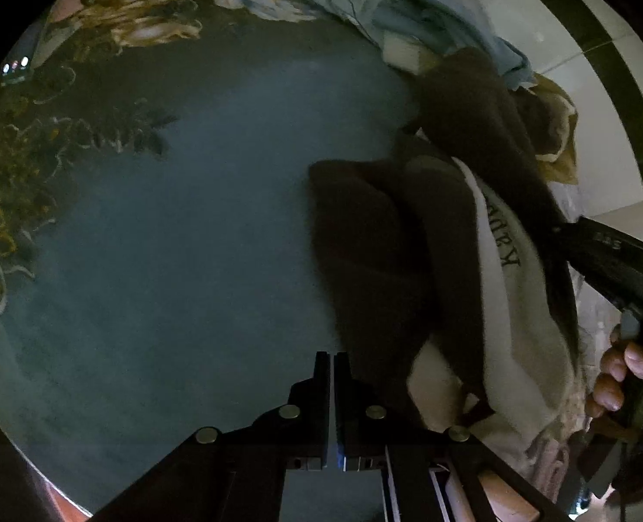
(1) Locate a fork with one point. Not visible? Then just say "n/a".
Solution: n/a
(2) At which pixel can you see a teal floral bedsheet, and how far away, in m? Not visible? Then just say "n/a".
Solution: (185, 253), 0.19 m
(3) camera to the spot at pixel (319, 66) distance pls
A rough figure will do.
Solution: 0.30 m.
